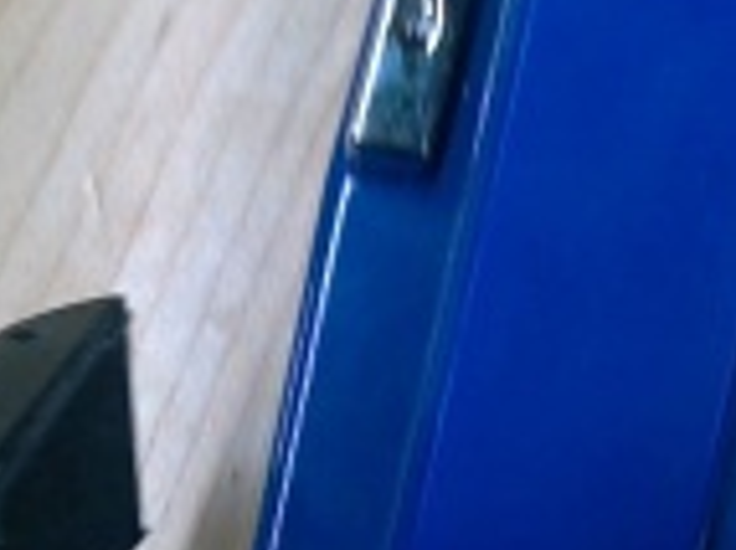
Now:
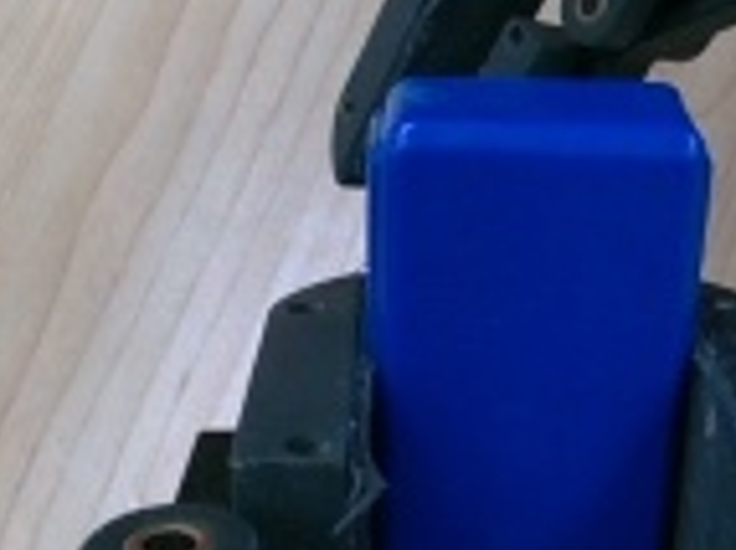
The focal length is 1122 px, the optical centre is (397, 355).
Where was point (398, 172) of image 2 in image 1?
moved
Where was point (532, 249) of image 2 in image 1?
moved
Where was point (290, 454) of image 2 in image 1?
on the gripper
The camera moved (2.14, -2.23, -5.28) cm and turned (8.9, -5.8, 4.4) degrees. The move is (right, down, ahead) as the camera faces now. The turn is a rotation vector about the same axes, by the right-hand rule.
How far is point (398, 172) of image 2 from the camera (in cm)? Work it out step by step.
Match in image 1: it moved, so can't triangulate
Depth ≈ 8.0 cm
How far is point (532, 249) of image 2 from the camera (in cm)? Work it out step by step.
Match in image 1: it moved, so can't triangulate
Depth ≈ 8.2 cm
